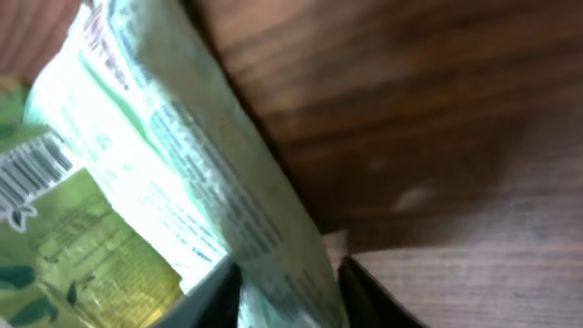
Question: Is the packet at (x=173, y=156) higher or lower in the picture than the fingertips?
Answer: In the picture, the packet at (x=173, y=156) appears higher than the fingertips.

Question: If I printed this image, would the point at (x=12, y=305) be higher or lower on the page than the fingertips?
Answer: In the image, the point at (x=12, y=305) appears lower than the fingertips.

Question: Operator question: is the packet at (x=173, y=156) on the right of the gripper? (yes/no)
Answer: No.

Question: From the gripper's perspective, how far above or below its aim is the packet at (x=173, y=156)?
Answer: Approximately 4 centimeters up.

